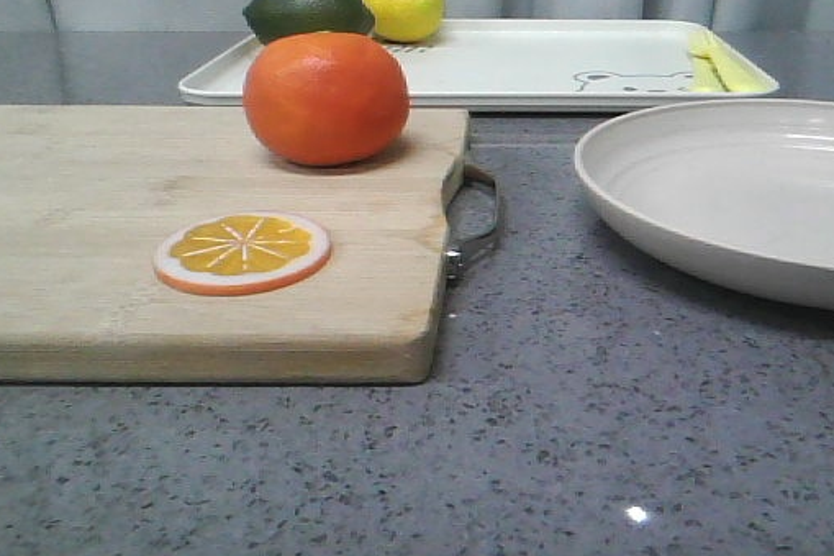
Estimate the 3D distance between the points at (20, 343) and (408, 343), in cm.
11.0
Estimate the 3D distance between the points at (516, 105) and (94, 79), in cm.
50.8
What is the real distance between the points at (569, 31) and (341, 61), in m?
0.420
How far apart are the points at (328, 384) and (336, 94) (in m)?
0.143
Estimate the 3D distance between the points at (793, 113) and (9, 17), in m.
0.699
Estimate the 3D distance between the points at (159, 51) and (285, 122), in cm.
50.7
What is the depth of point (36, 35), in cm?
74.7
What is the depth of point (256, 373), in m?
0.232
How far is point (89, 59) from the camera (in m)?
0.768
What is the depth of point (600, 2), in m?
0.748
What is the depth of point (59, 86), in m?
0.770
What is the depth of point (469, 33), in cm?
72.2
